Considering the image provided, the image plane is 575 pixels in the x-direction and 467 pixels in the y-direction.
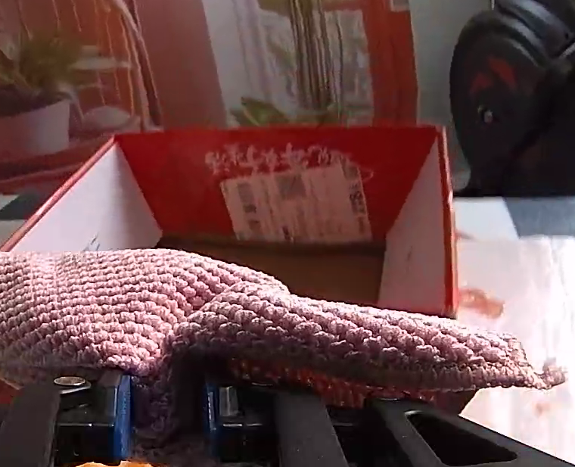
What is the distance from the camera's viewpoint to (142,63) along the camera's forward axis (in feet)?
2.999

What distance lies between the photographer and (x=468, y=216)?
596mm

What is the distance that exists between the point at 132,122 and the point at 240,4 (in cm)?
28.3

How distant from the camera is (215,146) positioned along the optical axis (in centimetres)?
51.7

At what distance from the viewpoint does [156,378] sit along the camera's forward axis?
12.0 cm

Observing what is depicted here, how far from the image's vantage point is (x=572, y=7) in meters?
0.919

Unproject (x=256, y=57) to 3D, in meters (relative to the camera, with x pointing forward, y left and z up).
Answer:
(0.969, 0.047, 0.308)

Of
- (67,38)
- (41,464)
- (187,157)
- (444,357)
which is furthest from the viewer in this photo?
(67,38)

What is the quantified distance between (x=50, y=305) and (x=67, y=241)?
34.7 cm

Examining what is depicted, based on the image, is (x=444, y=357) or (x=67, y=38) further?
(x=67, y=38)

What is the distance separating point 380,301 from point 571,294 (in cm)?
18.3

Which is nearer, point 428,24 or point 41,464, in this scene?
point 41,464

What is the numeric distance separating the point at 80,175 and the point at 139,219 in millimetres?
92

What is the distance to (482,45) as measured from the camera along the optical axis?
1208 mm

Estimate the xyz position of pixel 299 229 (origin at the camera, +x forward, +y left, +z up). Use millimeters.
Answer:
(541, -11, 4)

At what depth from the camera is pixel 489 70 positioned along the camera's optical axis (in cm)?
120.9

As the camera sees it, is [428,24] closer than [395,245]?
No

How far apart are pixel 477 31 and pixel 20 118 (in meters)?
0.997

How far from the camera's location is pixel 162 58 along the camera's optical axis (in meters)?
0.921

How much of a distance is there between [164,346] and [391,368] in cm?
5.0

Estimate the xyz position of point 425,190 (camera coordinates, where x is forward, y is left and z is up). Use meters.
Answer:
(0.438, -0.110, 0.033)

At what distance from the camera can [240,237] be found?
56.1 cm

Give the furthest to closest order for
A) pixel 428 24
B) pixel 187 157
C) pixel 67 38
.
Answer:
1. pixel 428 24
2. pixel 67 38
3. pixel 187 157
